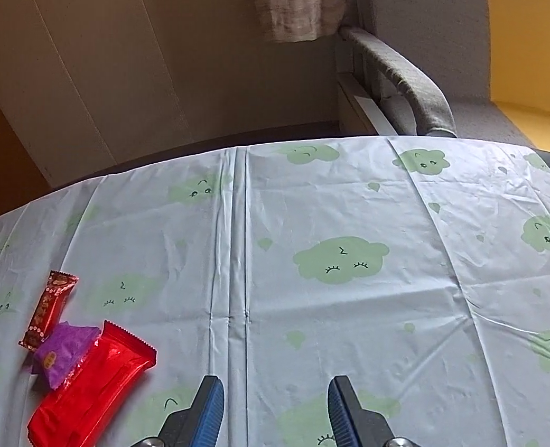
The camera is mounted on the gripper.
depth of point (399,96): 33.6 in
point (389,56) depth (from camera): 23.8 in
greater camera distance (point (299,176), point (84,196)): point (84,196)
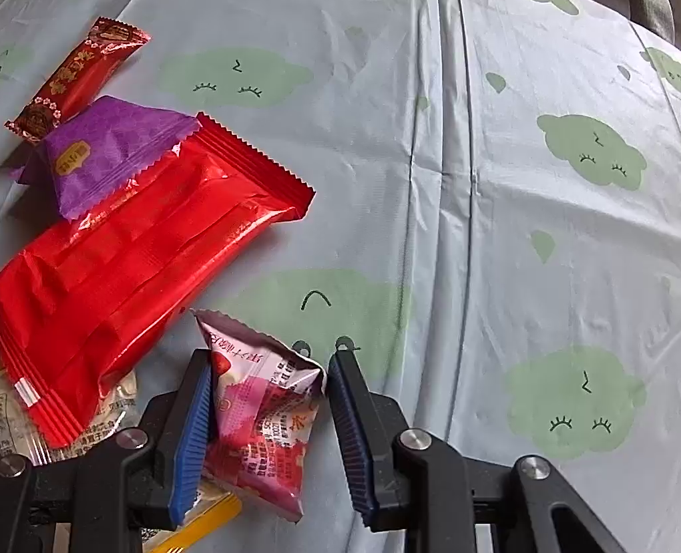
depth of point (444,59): 7.1 in
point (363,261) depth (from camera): 5.6 in
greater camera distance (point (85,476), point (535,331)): point (535,331)
